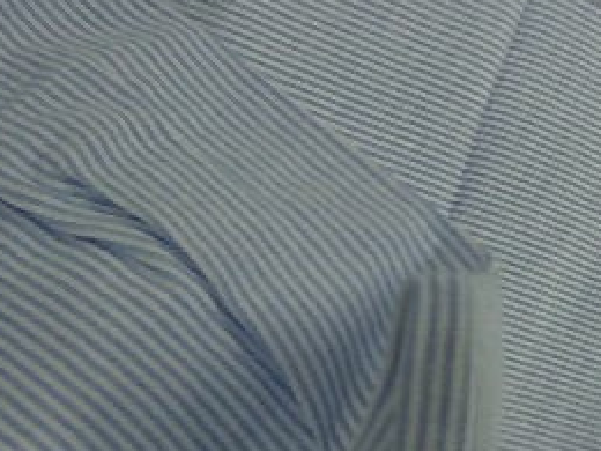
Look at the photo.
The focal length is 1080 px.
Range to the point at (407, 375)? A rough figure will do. Roughly 17 cm
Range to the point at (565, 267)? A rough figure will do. Roughly 35 cm
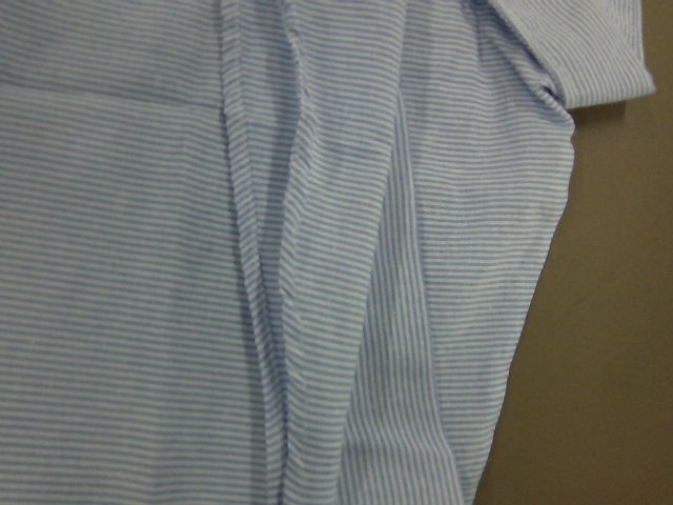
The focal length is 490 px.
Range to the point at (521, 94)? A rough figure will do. Roughly 20 cm
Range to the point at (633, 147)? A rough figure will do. Roughly 22 cm
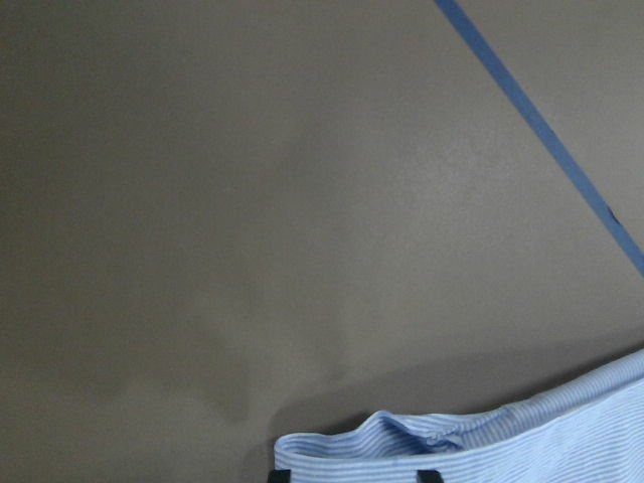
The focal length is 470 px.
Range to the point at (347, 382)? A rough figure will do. Roughly 20 cm
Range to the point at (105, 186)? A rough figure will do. Roughly 16 cm
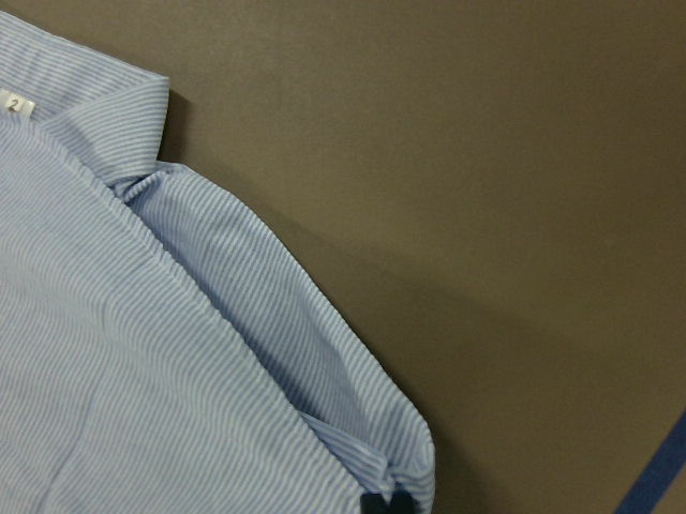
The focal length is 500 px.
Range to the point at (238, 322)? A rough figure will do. Roughly 22 cm
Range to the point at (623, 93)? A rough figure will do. Roughly 20 cm
